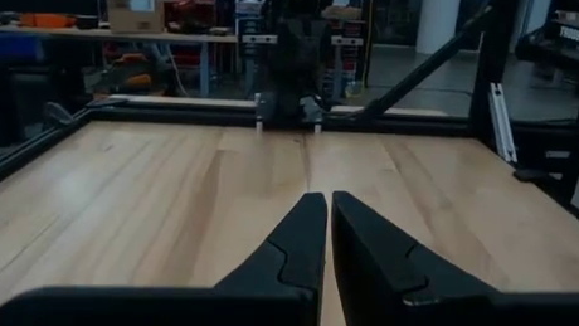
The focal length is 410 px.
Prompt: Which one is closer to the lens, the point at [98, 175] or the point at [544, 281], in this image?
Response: The point at [544, 281] is nearer.

